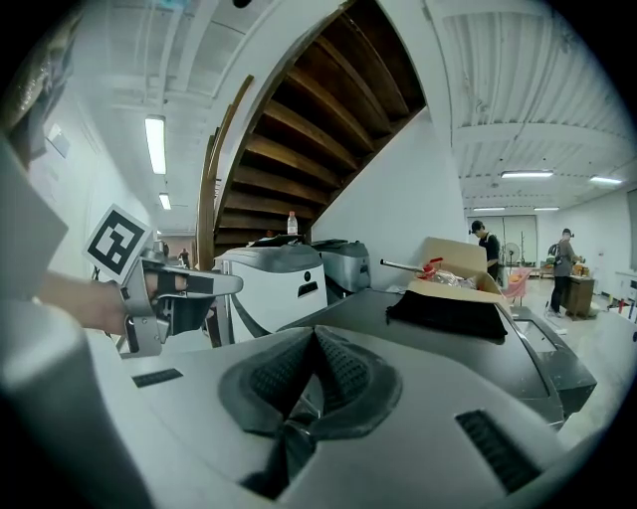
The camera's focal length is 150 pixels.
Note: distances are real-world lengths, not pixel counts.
Between the spot at pixel [192, 224] and the spot at pixel [377, 154], the distance is 6.0 m.
Of the spot at pixel [192, 224] and the spot at pixel [226, 196], the one in front from the camera's view is the spot at pixel [226, 196].
The spot at pixel [374, 148] is at a depth of 1.4 m.
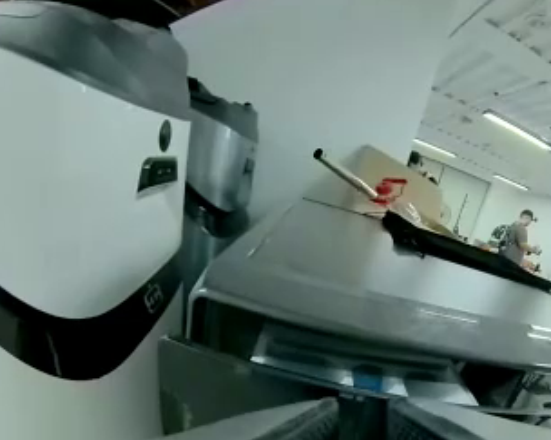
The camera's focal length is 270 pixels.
Between the spot at pixel [539, 131] and the spot at pixel [542, 207], the distance is 2.4 m.
Of the spot at pixel [501, 319] and the spot at pixel [542, 207], the one in front from the camera's view is the spot at pixel [501, 319].
The spot at pixel [539, 131] is at a depth of 2.6 m.
